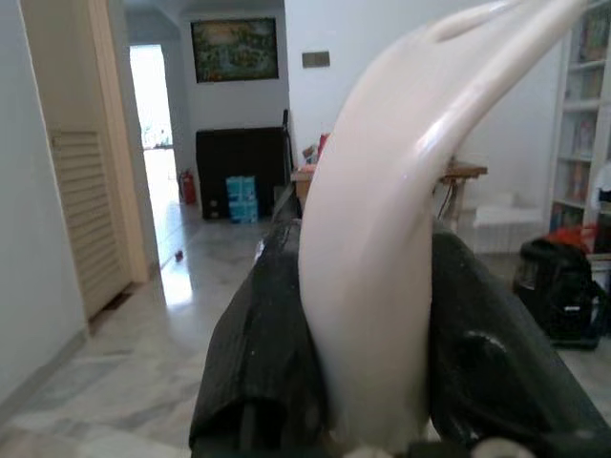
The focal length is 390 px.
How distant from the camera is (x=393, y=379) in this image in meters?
0.061

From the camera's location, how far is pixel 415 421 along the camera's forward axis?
65 mm

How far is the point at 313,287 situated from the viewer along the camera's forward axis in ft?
0.207

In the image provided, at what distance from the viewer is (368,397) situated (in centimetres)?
6.3

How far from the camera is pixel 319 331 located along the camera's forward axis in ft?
0.205

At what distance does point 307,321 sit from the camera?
0.210 ft

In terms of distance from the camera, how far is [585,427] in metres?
0.080
